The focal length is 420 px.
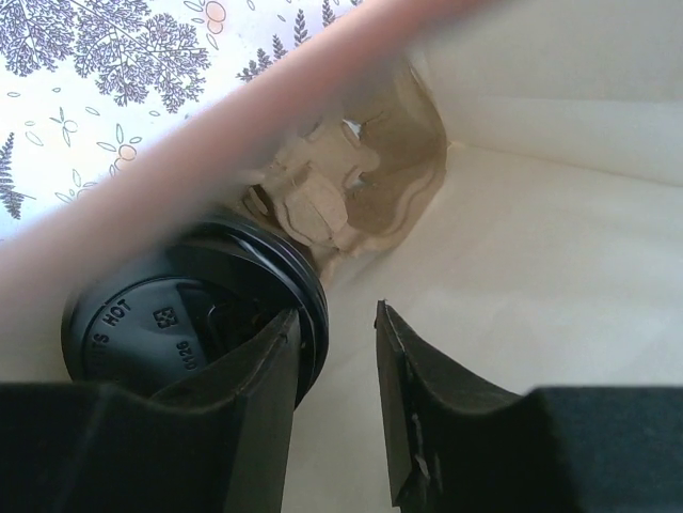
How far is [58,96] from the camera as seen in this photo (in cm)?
23.1

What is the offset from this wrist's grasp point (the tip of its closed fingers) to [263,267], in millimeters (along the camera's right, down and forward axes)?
(-18, -18, -47)

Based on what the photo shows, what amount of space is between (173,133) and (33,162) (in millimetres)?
80

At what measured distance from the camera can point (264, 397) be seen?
0.280ft

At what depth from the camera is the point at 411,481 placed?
8.2 centimetres

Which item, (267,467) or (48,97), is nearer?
(267,467)

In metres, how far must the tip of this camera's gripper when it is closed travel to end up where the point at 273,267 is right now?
0.051

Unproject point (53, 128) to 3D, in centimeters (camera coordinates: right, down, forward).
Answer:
(-16.4, -7.5, 23.5)

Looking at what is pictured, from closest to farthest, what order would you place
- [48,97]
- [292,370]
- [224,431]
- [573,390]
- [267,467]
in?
[573,390] → [224,431] → [267,467] → [292,370] → [48,97]

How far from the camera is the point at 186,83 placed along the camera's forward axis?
0.245 m

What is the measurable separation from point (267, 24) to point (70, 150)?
136 millimetres

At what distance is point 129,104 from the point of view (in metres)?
0.241

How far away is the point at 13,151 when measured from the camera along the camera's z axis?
23.4 centimetres

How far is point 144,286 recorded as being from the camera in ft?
0.333

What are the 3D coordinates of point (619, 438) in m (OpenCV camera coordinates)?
(0.021, 0.013, 0.031)

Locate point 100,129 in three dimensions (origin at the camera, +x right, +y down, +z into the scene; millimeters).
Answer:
(-140, -76, 241)

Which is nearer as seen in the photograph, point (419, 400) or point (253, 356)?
point (419, 400)

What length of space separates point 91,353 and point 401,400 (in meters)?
0.077

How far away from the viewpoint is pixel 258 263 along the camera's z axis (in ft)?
0.337

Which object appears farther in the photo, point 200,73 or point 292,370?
point 200,73

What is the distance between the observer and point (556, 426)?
0.110ft

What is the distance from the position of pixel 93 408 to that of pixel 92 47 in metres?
0.260

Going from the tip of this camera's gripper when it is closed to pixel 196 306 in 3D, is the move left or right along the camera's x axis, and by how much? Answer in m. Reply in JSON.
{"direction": "left", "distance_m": 0.034}

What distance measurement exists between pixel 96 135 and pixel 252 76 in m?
0.097

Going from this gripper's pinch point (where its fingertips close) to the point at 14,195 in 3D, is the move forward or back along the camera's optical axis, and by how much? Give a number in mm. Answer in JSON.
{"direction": "forward", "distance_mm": 92}

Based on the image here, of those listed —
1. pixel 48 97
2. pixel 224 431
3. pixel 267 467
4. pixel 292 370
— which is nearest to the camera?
pixel 224 431
